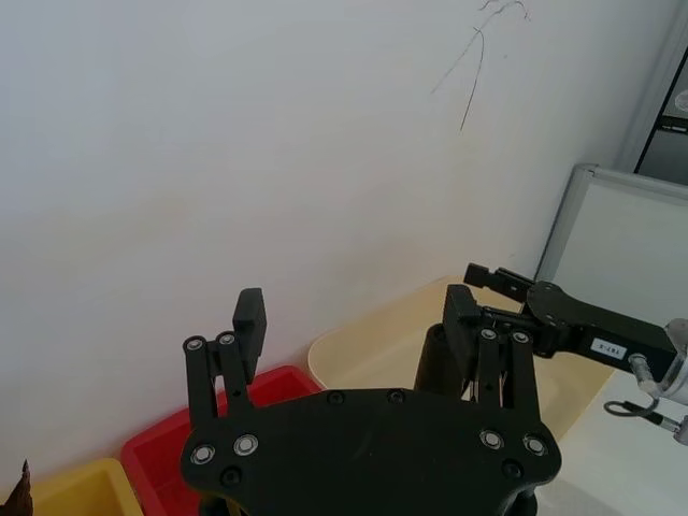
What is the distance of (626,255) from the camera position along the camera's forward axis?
2.592 ft

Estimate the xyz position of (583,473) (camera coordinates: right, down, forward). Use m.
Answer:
(0.259, 0.243, 0.458)

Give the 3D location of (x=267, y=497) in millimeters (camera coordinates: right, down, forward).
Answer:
(-17, 54, 93)

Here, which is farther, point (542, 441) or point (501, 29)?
point (501, 29)

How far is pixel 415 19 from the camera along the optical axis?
37.6 centimetres

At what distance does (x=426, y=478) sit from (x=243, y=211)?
28.4 cm

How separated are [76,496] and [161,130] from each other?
0.902 feet

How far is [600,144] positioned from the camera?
83.1 cm

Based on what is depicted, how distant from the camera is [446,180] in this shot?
52.5 cm

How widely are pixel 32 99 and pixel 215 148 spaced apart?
11.0 centimetres

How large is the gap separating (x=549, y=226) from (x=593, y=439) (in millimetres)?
448

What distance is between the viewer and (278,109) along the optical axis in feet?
1.073

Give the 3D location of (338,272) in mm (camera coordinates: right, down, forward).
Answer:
(-9, 23, 462)

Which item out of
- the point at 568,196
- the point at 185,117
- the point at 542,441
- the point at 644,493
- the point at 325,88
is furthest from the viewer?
the point at 568,196

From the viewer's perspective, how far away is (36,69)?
22.1 cm

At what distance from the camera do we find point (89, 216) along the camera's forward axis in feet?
0.884

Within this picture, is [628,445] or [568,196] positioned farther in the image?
[568,196]

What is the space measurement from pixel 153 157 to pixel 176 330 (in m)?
0.147

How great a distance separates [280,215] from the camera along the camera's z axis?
37.5cm

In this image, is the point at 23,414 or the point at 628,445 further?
the point at 628,445

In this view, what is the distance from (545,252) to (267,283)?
695 mm

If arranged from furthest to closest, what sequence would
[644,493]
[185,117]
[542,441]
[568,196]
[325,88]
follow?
[568,196] → [644,493] → [325,88] → [185,117] → [542,441]

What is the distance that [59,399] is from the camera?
305 mm
